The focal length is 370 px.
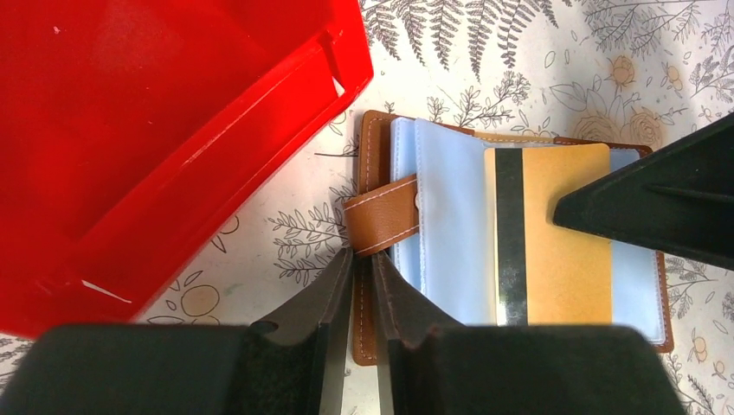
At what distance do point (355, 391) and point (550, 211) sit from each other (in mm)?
114

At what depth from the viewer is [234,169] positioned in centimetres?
10.8

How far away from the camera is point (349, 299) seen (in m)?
0.132

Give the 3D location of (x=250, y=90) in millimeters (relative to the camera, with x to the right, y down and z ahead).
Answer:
(-33, -34, 104)

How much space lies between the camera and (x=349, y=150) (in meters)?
0.158

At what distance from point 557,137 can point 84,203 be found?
0.211 m

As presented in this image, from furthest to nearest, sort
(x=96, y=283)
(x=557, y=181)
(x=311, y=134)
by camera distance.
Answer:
(x=557, y=181) > (x=311, y=134) > (x=96, y=283)

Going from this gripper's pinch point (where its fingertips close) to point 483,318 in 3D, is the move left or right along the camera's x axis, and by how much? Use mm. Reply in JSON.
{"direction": "right", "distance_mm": 51}

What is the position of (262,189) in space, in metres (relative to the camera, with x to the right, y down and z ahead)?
(-0.041, -0.008, 0.145)

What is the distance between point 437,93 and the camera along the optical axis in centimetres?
17.6

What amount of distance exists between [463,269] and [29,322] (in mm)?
137

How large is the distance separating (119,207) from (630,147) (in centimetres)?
23.9

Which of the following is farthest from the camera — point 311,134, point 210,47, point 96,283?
point 210,47

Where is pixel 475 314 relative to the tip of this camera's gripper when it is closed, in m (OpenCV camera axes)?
(0.047, 0.025, 0.007)

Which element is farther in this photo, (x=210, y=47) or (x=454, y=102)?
(x=454, y=102)

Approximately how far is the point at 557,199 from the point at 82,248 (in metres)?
0.173

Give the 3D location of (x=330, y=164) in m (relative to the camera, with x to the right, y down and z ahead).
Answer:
(-0.016, -0.019, 0.155)

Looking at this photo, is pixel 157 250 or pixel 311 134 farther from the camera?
pixel 311 134

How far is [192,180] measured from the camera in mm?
100

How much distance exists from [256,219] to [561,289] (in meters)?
0.133

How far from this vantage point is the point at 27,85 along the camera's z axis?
12.2cm

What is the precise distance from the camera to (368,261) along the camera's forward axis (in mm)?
150

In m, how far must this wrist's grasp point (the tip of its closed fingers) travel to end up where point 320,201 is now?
0.029

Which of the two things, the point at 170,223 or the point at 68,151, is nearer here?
the point at 170,223

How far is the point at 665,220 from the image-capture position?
0.473 feet

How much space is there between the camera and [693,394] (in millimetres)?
206

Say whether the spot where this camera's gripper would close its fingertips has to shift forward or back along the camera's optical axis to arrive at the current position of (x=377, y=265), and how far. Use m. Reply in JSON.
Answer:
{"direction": "back", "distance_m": 0.024}
